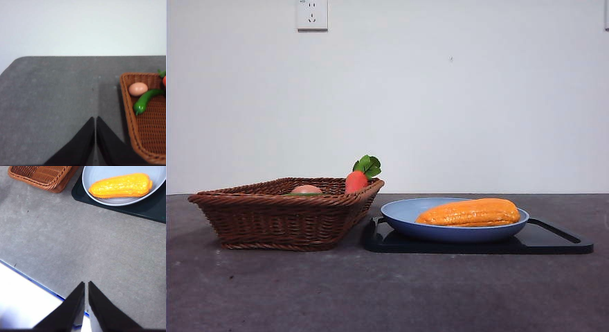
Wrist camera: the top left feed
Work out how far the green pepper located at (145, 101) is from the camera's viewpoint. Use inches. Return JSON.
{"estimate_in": 15.8}
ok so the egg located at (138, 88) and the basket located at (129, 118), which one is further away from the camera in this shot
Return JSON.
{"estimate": "egg"}
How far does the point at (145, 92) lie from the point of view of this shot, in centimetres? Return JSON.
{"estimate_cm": 43.8}
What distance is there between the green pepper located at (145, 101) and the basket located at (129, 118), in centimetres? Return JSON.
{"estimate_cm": 10.6}
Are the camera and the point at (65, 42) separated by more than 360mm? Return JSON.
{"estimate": true}
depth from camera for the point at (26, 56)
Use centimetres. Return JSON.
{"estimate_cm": 76.0}
